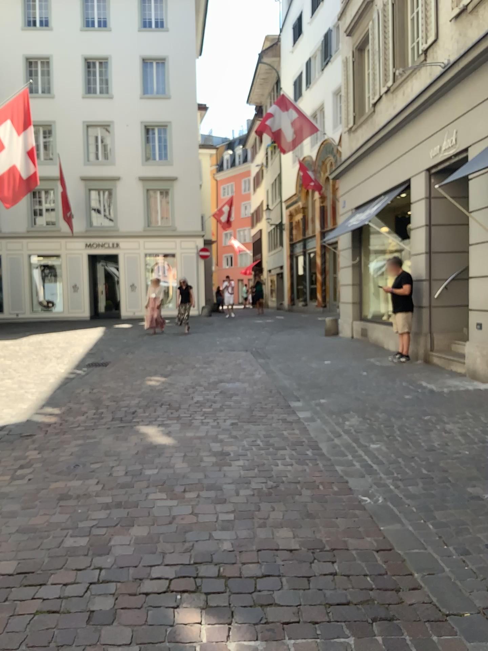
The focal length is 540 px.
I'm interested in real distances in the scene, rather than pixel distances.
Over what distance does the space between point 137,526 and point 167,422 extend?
210 cm

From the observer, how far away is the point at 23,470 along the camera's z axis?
12.5 ft

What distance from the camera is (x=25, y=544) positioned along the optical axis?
2.69 metres

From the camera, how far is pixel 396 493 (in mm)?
3348

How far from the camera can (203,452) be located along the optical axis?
161 inches

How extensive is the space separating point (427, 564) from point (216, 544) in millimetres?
1000

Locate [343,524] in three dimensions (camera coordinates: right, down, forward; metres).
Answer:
(0.53, 1.08, 2.92)

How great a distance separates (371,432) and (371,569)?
2.18 m

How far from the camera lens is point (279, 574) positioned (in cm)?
240

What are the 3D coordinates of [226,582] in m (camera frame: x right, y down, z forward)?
(-0.08, 1.12, 2.34)

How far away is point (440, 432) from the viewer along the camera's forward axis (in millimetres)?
4465

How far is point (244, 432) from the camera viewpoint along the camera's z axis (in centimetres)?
464

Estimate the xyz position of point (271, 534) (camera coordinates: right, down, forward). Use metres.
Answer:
(0.14, 1.08, 2.78)

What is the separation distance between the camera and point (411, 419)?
486 centimetres

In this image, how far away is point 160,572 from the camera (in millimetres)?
2410
